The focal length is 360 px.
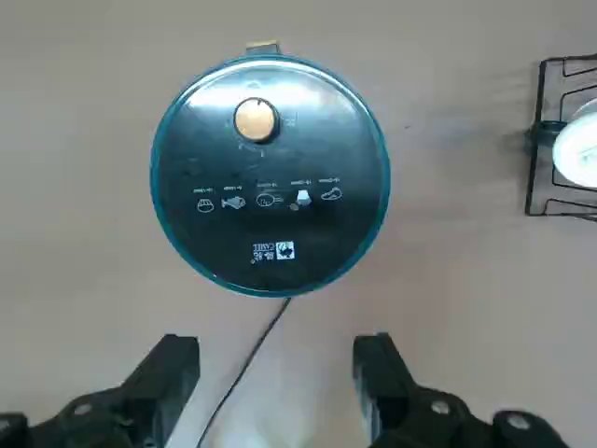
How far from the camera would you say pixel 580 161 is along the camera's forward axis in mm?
415

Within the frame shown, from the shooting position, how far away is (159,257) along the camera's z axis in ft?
2.00

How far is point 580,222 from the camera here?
0.56m

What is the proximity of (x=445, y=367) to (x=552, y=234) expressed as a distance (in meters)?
0.28

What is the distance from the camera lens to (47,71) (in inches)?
21.63

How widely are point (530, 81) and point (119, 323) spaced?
771 millimetres

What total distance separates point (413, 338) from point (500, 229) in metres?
0.23

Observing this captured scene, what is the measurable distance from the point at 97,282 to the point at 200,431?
0.34m

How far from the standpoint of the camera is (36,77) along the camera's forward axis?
552 mm

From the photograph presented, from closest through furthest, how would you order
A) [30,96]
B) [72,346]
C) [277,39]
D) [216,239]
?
[216,239]
[277,39]
[30,96]
[72,346]

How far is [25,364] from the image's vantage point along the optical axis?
669mm

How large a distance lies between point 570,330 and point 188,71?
2.459 ft

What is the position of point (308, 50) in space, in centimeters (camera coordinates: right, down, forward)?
(1.0, -25.9, 52.6)

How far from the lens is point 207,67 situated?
53.8cm

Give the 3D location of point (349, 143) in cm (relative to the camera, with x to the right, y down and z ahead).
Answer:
(4.0, -7.1, 30.1)

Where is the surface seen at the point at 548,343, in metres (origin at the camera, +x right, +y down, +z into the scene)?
(0.422, 0.197, 0.612)

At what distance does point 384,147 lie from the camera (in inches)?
11.90

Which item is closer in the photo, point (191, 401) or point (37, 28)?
point (37, 28)

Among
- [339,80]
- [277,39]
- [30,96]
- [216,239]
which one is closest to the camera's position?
[339,80]

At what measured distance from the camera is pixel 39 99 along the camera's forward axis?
1.835 feet

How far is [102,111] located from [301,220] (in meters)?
0.43

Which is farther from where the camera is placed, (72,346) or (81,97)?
(72,346)

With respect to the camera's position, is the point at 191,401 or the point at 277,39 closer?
the point at 277,39
